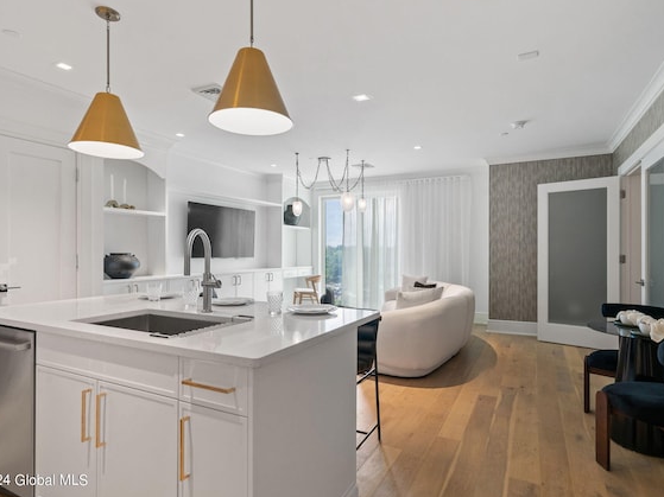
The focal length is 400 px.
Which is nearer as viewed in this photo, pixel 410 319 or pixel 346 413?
pixel 346 413

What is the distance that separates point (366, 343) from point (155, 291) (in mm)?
1406

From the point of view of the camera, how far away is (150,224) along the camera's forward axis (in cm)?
515

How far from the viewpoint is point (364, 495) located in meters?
2.00

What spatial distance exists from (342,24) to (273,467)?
2.32 meters

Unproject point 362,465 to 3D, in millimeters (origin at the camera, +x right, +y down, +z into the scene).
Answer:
(181, 1254, 2284)

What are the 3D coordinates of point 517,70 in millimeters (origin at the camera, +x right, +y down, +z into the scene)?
(1388, -1332, 2921)

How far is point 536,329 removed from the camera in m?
5.56

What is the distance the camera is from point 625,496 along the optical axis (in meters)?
1.94

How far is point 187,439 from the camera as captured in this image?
1395 millimetres

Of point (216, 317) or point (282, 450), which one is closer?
point (282, 450)

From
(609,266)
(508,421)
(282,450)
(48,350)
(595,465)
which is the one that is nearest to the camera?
(282,450)

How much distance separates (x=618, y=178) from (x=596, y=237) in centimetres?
75

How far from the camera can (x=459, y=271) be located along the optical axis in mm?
6531

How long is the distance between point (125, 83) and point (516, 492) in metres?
3.89

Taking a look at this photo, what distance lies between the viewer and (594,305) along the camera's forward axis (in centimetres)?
489

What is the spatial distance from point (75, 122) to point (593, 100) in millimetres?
4647

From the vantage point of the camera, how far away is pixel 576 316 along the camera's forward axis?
5.02 m

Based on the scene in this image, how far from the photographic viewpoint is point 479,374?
3.90 m

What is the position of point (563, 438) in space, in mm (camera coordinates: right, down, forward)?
(1530, 1253, 2560)

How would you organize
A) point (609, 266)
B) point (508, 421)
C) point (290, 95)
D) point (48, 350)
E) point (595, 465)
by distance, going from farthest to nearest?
point (609, 266) > point (290, 95) > point (508, 421) > point (595, 465) > point (48, 350)

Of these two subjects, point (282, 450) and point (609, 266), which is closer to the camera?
point (282, 450)

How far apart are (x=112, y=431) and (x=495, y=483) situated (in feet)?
6.20
